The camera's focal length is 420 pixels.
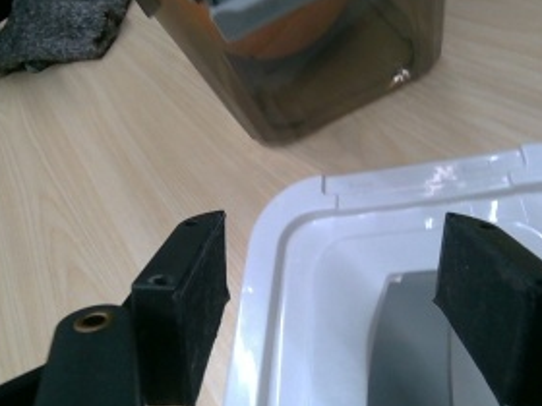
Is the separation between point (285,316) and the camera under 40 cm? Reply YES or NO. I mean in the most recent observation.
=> YES
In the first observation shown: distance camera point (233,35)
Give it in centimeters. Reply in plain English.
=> Estimated at 14.9 cm.
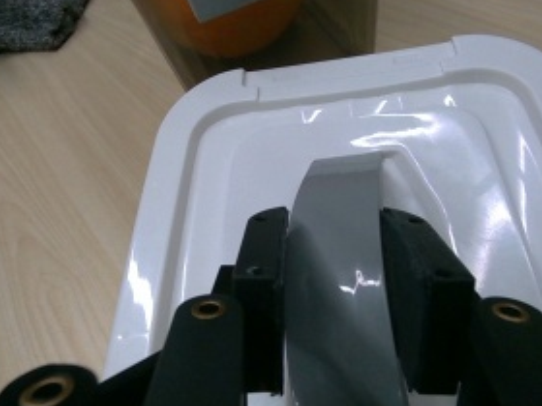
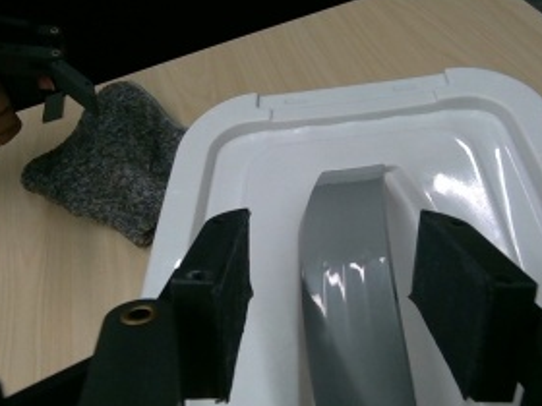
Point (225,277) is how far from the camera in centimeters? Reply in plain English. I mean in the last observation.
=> Its depth is about 7.4 cm.
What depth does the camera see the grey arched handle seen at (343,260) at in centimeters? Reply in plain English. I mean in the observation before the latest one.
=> It's roughly 8.4 cm from the lens.
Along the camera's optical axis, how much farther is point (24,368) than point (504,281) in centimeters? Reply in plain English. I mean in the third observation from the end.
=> Close to 16.1 cm.
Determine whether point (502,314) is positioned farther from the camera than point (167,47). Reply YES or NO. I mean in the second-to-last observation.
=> NO
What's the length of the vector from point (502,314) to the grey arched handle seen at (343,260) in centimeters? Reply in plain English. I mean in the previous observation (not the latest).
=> Just about 3.0 cm.
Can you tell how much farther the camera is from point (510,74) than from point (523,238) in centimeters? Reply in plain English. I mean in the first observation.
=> It's 4.8 cm deeper.
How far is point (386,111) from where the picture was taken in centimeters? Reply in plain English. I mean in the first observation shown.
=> Close to 23.8 cm.
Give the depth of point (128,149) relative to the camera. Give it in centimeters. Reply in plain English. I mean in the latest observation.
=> Roughly 36.0 cm.
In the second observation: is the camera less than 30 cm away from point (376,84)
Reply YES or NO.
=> YES
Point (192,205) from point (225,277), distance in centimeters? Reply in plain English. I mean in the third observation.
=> I get 12.2 cm.
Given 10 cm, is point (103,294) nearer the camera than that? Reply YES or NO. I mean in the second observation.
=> NO
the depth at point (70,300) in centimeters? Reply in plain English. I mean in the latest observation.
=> 32.6 cm.
